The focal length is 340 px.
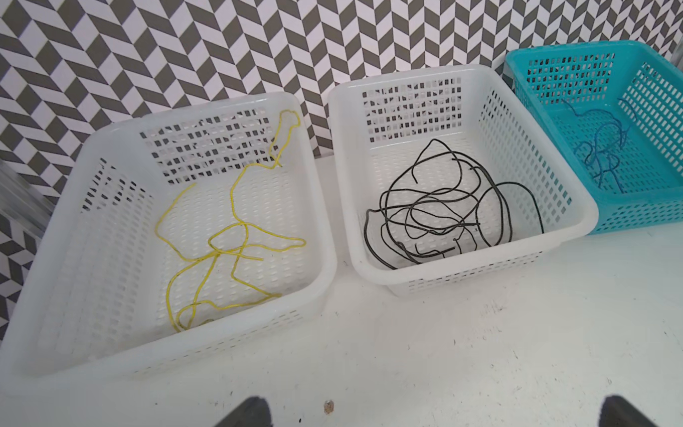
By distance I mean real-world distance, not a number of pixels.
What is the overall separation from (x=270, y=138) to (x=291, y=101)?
75mm

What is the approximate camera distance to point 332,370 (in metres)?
0.38

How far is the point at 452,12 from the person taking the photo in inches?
20.02

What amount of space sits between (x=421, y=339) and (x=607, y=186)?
377 mm

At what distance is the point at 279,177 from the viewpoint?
1.941ft

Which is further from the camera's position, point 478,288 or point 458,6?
point 458,6

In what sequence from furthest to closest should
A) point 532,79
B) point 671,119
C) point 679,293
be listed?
point 532,79
point 671,119
point 679,293

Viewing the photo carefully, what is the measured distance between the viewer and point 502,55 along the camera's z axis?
55.2 cm

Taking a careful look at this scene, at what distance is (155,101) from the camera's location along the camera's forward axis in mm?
569

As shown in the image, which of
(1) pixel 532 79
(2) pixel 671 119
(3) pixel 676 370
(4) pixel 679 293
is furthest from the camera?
(1) pixel 532 79

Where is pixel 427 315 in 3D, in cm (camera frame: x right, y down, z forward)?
(10.4, 11.5, 38.9)

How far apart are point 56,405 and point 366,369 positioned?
318 millimetres

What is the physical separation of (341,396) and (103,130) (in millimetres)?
462

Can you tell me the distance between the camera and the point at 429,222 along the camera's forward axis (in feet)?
1.55

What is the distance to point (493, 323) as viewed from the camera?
36.5 cm

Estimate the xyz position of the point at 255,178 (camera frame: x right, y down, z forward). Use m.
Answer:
(-0.129, -0.051, 0.599)

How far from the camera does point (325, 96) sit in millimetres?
581

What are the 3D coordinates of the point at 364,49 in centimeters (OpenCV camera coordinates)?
(4.3, -24.0, 54.0)

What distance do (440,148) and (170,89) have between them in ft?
1.35

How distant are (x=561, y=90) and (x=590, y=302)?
0.40 meters

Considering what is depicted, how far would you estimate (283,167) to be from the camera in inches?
23.68

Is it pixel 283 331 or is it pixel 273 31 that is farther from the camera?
pixel 273 31

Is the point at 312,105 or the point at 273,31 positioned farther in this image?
the point at 312,105
